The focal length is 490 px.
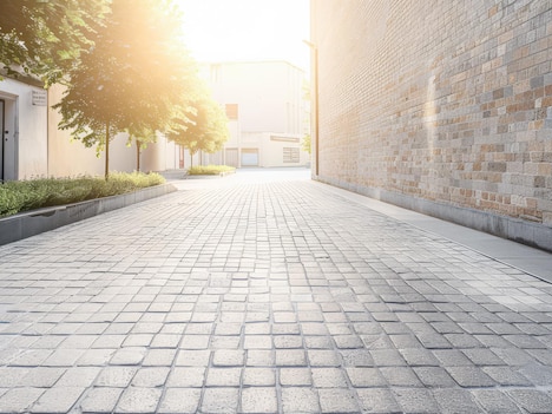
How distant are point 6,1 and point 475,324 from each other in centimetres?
616

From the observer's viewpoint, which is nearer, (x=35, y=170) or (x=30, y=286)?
(x=30, y=286)

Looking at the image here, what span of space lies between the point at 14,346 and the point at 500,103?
24.1 feet

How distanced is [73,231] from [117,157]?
19.1 meters

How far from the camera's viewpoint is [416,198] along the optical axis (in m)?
11.5

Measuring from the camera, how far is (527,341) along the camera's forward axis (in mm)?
3429

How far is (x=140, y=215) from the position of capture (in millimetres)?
11287

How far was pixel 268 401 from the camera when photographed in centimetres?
251

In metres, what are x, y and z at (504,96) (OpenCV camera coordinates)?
(3.46, -1.69, 7.64)

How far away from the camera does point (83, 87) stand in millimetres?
12948

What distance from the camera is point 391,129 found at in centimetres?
1381

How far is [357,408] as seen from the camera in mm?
2458

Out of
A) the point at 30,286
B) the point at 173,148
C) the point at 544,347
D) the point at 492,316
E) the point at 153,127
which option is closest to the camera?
the point at 544,347

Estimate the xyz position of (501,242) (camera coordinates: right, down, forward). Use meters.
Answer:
(3.26, 0.51, 7.26)

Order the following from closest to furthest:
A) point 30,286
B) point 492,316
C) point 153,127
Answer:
point 492,316, point 30,286, point 153,127

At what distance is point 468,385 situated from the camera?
274 cm

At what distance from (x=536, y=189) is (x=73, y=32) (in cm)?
668

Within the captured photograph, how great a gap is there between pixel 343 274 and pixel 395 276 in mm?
545

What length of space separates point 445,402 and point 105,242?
19.8 ft

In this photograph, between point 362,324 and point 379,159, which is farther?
point 379,159

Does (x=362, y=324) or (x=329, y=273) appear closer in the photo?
(x=362, y=324)

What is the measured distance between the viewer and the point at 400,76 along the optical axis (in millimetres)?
12932

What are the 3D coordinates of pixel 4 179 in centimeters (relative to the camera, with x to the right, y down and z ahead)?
(-832, -83, 1476)
